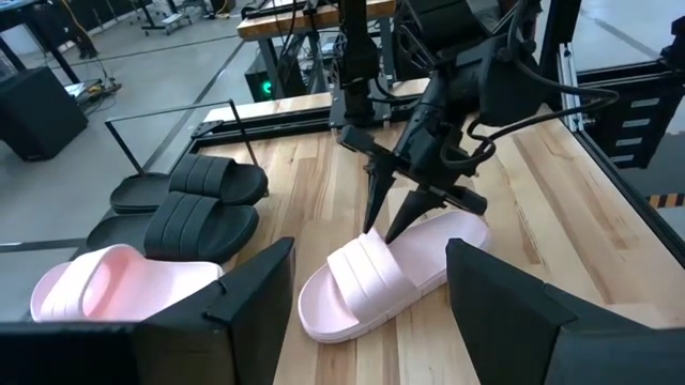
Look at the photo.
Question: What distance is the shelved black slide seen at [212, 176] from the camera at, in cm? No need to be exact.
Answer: It's roughly 50 centimeters from the lens.

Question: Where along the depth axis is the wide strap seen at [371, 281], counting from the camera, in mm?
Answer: Approximately 379 millimeters.

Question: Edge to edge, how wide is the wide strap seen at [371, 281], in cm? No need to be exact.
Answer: I'd estimate 7 centimeters.

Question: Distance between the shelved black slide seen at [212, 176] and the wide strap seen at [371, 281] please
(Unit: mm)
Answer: About 281 millimeters.

